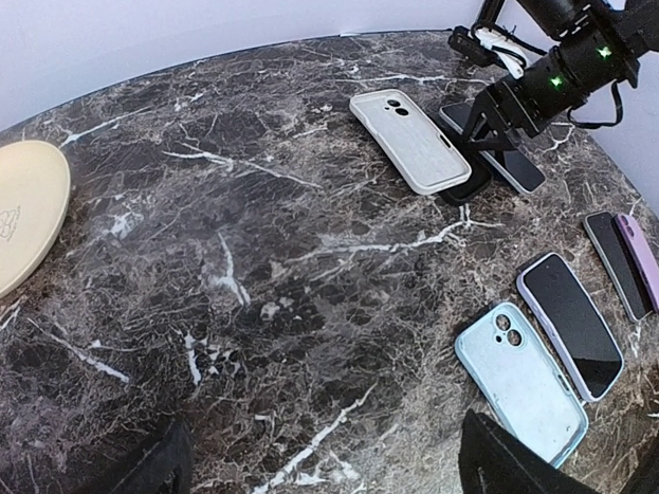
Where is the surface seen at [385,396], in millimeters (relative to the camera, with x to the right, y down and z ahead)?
(42, 110, 253)

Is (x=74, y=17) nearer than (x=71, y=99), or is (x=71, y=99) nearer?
(x=74, y=17)

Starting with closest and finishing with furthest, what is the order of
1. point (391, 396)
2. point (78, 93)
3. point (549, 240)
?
point (391, 396)
point (549, 240)
point (78, 93)

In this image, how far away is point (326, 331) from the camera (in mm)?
273

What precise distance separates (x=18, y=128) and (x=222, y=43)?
31.7 centimetres

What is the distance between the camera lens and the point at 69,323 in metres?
0.239

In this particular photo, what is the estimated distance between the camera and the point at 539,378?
0.269 metres

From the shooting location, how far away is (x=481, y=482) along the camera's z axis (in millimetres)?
78

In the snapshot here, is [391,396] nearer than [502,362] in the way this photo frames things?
Yes

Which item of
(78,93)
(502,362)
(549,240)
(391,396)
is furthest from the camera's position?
(78,93)

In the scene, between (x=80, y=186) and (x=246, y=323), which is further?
(x=80, y=186)

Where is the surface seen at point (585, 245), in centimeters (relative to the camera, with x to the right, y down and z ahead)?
(30.9, -0.2, 36.4)

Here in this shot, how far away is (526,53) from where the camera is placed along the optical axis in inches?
12.50

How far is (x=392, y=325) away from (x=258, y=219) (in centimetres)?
14.6

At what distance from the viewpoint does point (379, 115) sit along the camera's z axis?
1.276 ft

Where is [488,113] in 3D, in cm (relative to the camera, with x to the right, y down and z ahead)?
(15.8, -13.2, 32.2)

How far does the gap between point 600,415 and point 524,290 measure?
0.154 metres

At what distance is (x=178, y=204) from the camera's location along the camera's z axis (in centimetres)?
31.2

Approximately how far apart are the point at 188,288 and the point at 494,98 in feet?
1.081

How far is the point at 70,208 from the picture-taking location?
29.2 centimetres

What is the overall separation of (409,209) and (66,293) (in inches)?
12.81

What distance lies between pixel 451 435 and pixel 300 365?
12.8 cm

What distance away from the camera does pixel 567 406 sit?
0.257 meters
